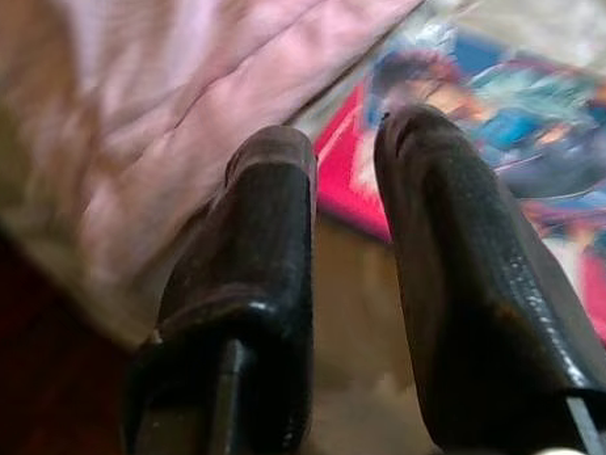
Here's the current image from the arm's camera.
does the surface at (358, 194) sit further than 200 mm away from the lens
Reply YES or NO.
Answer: YES
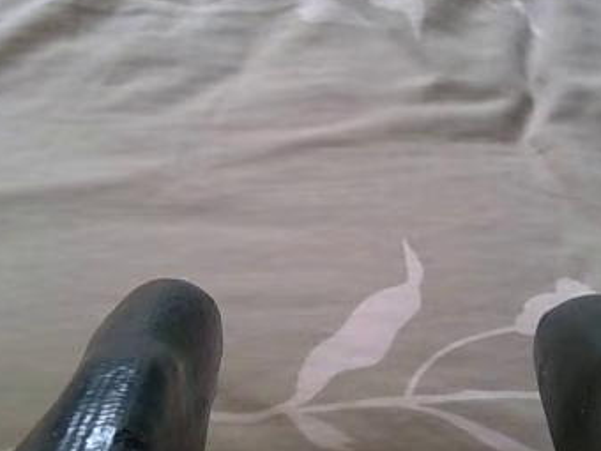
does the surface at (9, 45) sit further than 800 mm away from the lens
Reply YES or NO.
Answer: NO
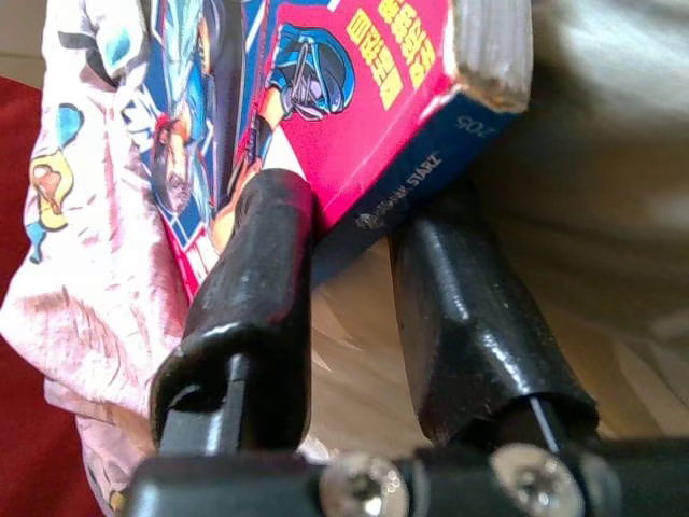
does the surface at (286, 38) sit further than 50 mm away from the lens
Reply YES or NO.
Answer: YES
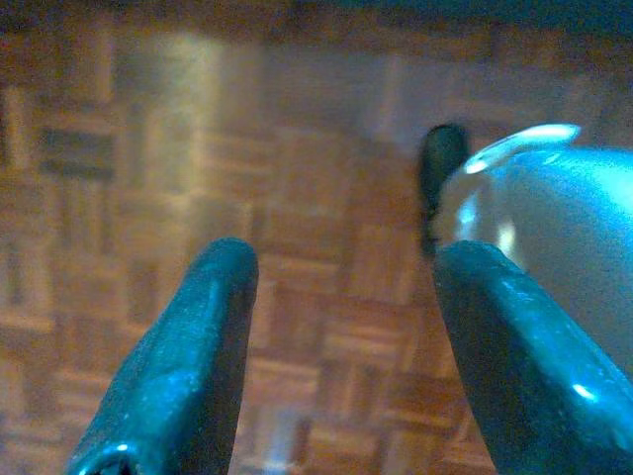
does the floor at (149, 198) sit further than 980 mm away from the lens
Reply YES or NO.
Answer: NO
